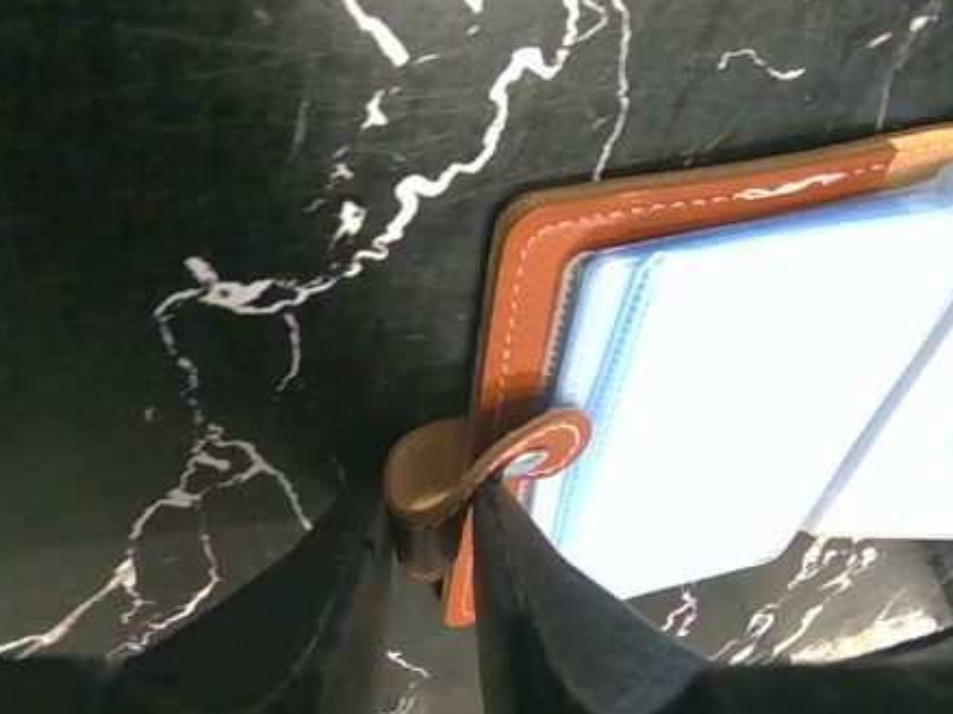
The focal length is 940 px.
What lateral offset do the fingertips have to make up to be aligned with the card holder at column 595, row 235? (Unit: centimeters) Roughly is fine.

right 2 centimeters

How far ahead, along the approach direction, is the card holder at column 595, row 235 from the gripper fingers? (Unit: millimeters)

9 millimeters

